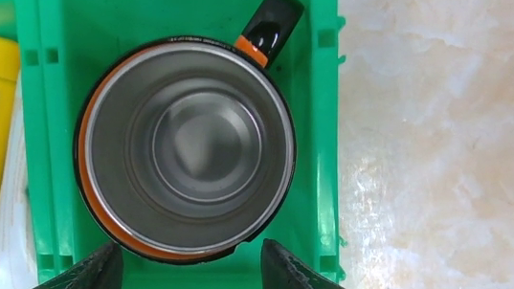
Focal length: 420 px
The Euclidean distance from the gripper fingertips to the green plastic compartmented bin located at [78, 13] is 0.12 m.
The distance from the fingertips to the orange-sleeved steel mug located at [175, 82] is 0.07 m.
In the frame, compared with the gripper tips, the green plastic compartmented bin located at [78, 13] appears higher.
